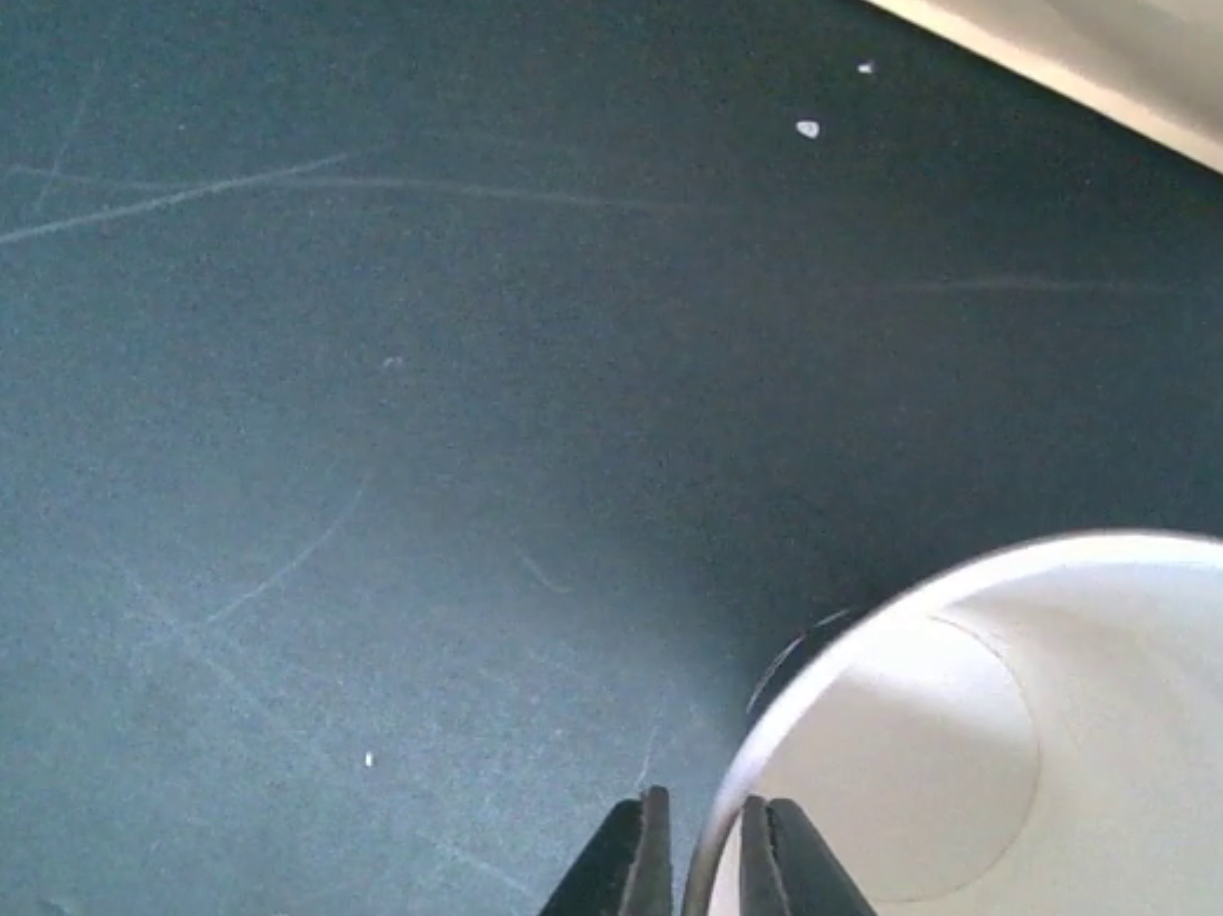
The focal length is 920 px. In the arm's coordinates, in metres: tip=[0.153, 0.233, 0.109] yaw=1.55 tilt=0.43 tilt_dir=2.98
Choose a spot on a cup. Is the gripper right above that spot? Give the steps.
Cup: pixel (1120, 773)
Spot straight below the gripper: (704, 834)
Offset right in the image ~ 0.073 m
Offset up in the image ~ -0.009 m (as if seen from straight overhead; perspective puts the point's pixel above the landing spot)
Image right, in the arm's axes = (cos(yaw), sin(yaw)) = (cos(1.55), sin(1.55)) = (0.021, 1.000)
Image up, in the arm's axes = (-sin(yaw), cos(yaw)) = (-1.000, 0.021)
Move = offset right * image right + offset up * image up = 0.073 * (0.021, 1.000) + (-0.009) * (-1.000, 0.021) = (0.011, 0.073) m
Goal = tip + move = (0.153, 0.233) + (0.011, 0.073) = (0.164, 0.306) m
Distance to move = sqrt(0.011**2 + 0.073**2) = 0.074 m
Lined up (within 0.02 m)? 0.074 >= 0.02, so no
